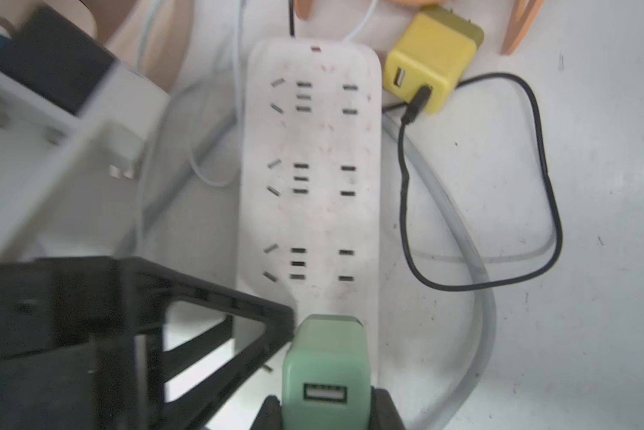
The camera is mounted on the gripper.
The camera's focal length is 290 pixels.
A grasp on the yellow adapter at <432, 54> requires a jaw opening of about 3.9 cm.
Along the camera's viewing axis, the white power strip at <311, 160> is 15.8 cm out.
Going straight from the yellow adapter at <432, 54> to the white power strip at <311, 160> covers 8.6 cm.
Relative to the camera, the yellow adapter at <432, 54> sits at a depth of 16.0 cm.
